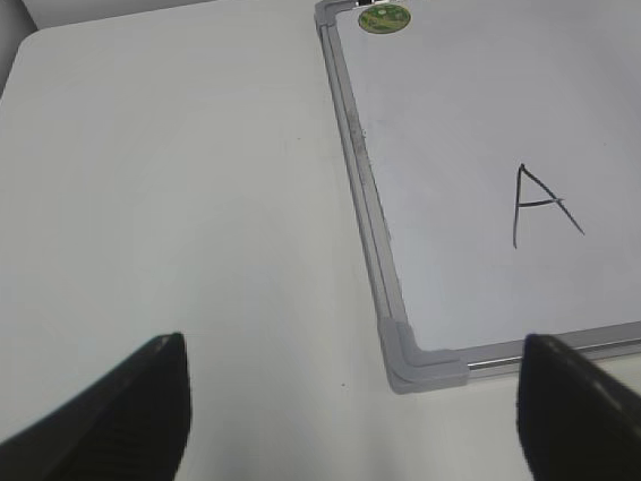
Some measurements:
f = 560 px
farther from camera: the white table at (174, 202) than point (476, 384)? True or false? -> true
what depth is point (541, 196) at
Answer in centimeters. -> around 42.6cm
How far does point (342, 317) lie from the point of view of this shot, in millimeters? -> around 383mm
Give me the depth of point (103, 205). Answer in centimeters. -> around 46.9cm
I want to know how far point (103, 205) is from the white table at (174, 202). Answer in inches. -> around 2.4in
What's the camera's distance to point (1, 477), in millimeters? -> around 71mm
